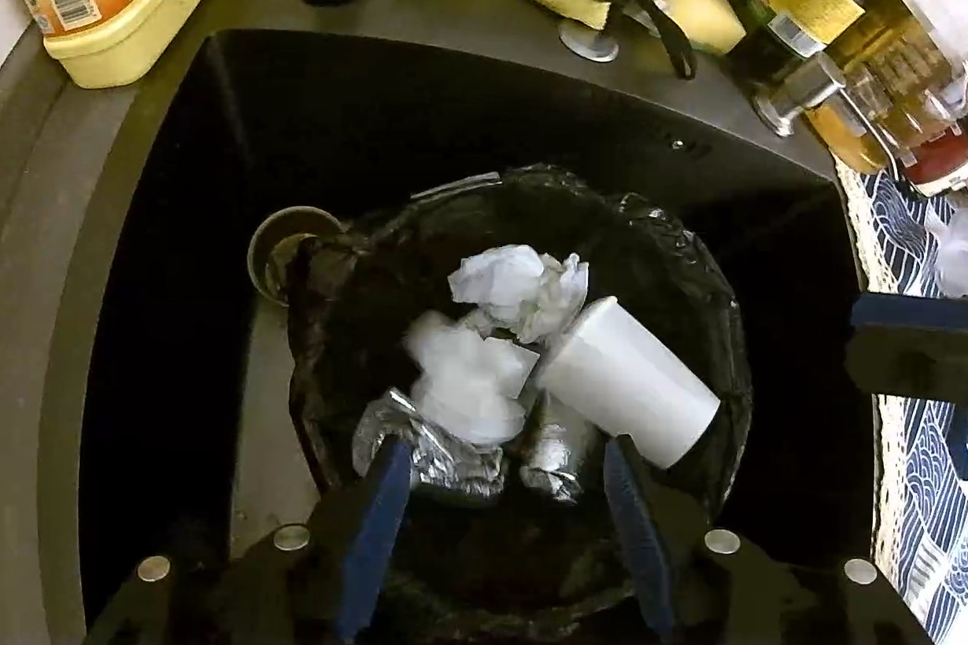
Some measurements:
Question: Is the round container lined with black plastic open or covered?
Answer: Open

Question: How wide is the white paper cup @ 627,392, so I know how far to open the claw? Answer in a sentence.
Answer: The physical width of the white paper cup @ 627,392 comes out to 0.061 metres.

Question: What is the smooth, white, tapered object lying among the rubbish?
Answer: A paper cup

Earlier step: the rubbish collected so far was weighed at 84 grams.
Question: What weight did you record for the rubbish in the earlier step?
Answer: 84 grams

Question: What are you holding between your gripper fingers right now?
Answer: Nothing

